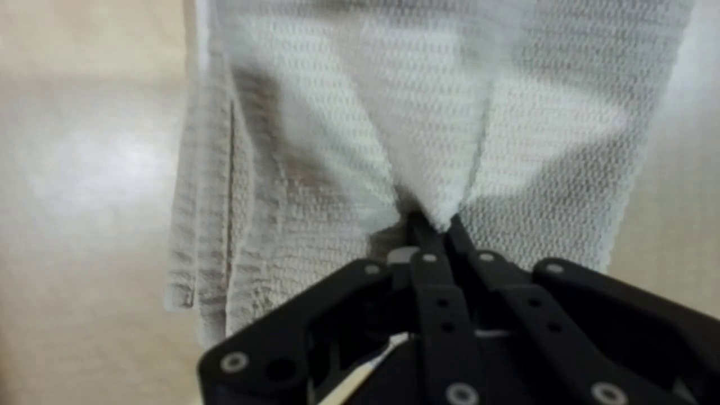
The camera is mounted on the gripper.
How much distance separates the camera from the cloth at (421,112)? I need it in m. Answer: 0.142 meters, roughly.
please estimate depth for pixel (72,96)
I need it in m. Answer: The depth is 0.160 meters.
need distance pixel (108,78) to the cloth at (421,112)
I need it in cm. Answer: Approximately 12.1 centimeters.
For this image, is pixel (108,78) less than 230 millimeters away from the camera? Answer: Yep.
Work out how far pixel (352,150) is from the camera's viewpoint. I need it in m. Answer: That's 0.151 meters.
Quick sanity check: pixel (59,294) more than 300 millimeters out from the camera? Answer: Nope.
